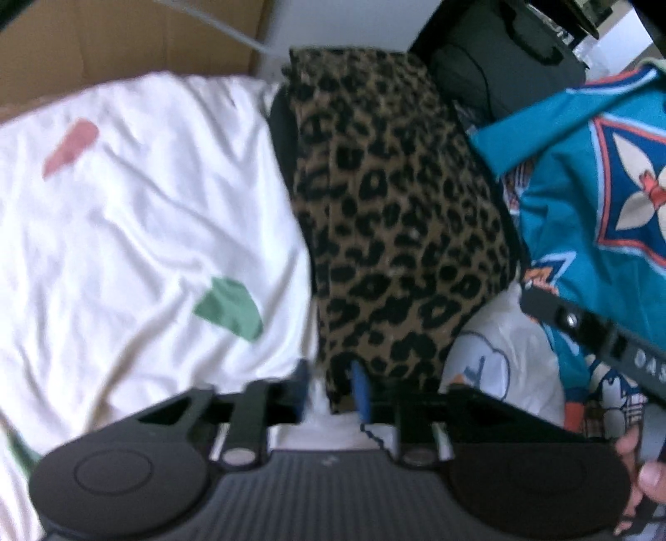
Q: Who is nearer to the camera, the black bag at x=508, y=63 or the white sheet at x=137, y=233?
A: white sheet
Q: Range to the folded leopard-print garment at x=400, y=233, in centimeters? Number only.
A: 22.9
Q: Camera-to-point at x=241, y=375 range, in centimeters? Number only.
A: 20.0
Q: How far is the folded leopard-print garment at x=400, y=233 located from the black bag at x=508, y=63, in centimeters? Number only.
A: 59.8
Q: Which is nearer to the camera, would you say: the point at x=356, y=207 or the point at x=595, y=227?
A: point at x=356, y=207
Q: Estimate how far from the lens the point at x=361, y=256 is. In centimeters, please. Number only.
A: 22.4
